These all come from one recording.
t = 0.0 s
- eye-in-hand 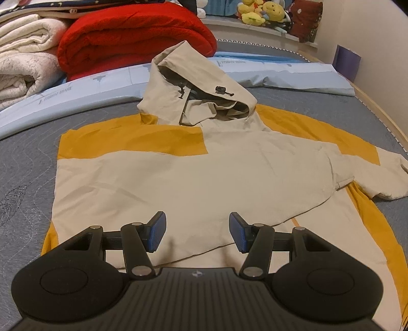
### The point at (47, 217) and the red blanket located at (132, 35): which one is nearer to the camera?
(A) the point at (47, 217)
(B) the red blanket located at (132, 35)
A

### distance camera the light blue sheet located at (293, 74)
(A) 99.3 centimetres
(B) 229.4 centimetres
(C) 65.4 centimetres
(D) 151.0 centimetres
C

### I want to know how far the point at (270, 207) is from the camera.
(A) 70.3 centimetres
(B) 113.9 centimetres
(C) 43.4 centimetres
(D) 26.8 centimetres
D

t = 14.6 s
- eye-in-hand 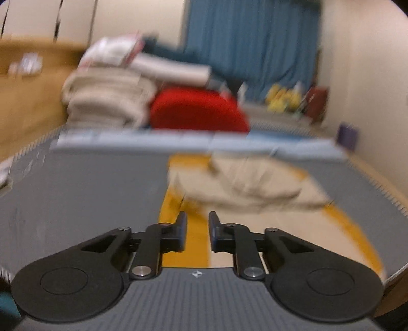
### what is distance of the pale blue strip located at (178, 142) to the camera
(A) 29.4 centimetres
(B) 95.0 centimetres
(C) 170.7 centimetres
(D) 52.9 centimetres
B

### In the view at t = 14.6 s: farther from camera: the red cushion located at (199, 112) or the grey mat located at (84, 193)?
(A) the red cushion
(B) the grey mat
A

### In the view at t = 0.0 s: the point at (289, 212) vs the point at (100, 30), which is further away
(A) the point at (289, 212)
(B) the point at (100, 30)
B

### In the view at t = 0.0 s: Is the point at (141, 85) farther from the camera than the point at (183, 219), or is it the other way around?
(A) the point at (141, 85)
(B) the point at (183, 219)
A

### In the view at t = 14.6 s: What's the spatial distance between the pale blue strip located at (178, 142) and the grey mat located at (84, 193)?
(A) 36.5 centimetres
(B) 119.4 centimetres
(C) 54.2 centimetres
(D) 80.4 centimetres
C

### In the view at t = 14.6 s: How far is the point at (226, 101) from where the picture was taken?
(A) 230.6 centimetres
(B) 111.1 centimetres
B

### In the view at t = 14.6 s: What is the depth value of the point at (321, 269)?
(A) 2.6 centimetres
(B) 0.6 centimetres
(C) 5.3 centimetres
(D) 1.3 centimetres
C

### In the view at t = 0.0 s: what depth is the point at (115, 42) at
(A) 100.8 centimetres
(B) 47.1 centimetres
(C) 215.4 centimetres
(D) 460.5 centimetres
B

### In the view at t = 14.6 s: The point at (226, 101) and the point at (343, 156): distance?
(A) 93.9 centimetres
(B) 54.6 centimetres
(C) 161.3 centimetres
A

